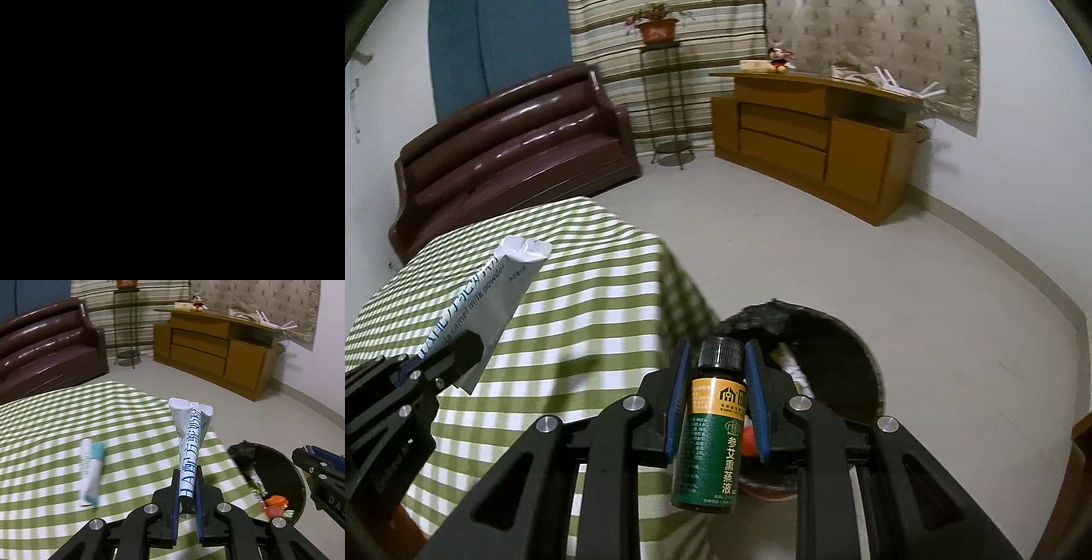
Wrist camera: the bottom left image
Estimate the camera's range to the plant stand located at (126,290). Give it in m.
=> 1.482 m.
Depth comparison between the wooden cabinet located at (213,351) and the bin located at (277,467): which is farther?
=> The wooden cabinet.
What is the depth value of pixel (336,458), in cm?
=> 11.5 cm.
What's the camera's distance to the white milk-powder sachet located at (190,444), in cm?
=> 11.7 cm.
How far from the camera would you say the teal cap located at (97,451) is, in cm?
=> 20.9 cm.
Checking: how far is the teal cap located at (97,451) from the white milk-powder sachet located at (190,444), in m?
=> 0.143 m.
